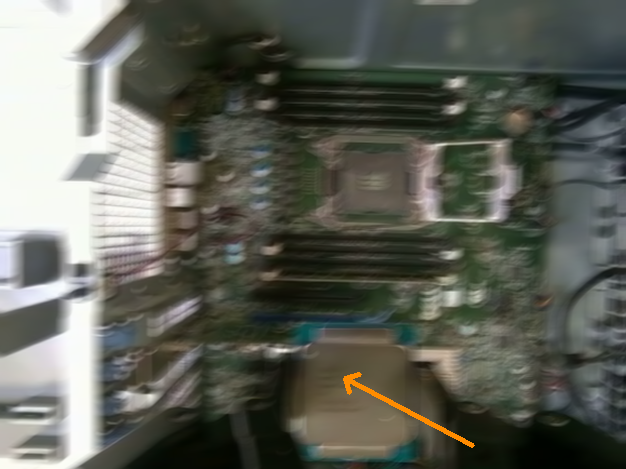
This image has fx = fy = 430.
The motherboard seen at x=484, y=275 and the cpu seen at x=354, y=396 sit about 24 cm from each other.
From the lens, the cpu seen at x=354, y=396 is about 16 cm away.
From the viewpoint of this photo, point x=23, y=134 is 38 cm away.
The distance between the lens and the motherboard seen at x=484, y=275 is 35 cm.
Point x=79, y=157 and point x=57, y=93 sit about 21 cm from each other.
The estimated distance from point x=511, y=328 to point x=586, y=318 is 8 cm.
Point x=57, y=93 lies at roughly 38 cm from the camera.
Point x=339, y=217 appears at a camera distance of 35 cm.
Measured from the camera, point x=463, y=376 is 35 cm away.
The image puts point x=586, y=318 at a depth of 37 cm.
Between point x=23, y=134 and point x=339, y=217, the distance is 29 cm.
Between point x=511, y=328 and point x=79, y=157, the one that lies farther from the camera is point x=511, y=328.
